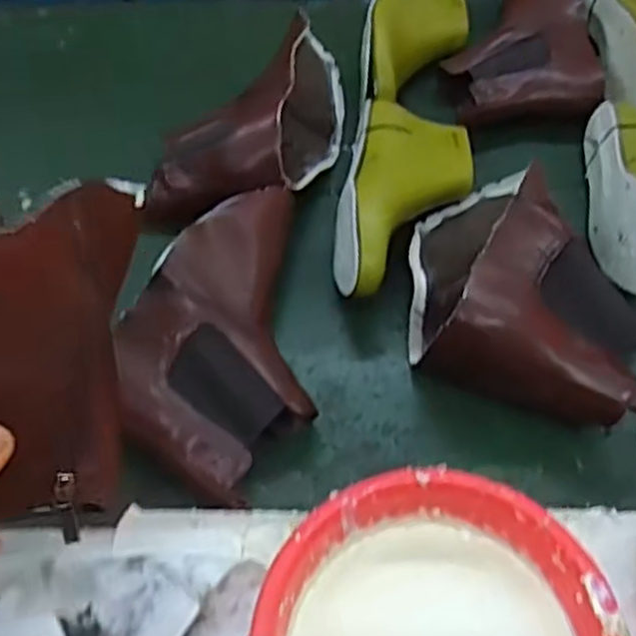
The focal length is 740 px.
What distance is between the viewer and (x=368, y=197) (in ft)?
2.064

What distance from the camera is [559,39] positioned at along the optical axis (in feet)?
2.651

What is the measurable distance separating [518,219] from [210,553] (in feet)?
1.094

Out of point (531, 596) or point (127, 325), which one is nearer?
point (531, 596)

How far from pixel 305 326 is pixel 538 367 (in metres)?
0.207

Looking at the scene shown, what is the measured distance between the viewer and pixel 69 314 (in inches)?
13.95

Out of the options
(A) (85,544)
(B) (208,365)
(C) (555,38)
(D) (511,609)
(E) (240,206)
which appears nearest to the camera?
(D) (511,609)

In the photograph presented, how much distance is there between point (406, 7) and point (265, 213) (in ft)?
1.174

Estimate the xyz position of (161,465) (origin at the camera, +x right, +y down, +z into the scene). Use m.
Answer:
(-0.111, 0.105, 0.527)

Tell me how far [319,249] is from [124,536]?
321mm

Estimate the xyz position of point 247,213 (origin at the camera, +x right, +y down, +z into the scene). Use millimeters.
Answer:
(-60, -89, 636)

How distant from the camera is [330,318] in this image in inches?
25.76

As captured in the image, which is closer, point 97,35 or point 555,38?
point 555,38

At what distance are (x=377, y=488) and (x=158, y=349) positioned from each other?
213 millimetres

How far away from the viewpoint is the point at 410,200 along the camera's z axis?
0.669m

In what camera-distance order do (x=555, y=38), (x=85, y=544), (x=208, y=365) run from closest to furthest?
(x=85, y=544) < (x=208, y=365) < (x=555, y=38)

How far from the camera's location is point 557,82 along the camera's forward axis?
765 mm

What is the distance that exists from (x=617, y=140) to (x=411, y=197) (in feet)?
0.682

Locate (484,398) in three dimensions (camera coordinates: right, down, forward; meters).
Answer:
(0.135, 0.066, 0.597)

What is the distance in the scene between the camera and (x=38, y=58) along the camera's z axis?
0.931 meters

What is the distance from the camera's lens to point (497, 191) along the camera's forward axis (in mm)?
696

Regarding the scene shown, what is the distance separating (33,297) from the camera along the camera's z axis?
1.119 ft

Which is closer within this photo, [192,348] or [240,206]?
[192,348]
